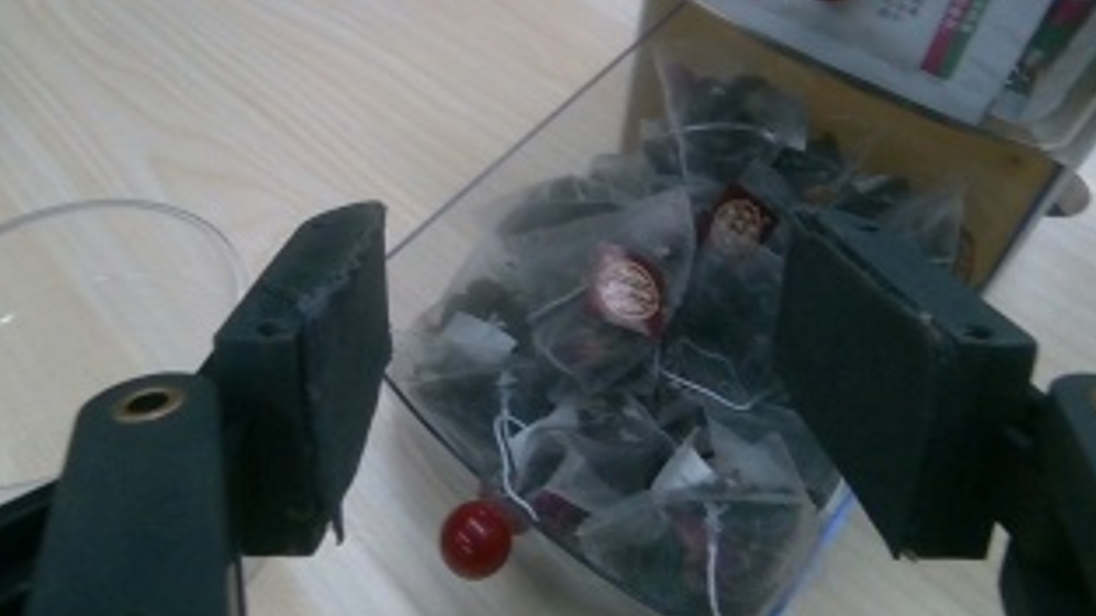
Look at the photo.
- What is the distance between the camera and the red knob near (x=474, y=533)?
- 17.4 centimeters
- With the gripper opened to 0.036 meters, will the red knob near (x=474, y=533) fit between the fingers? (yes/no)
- Yes
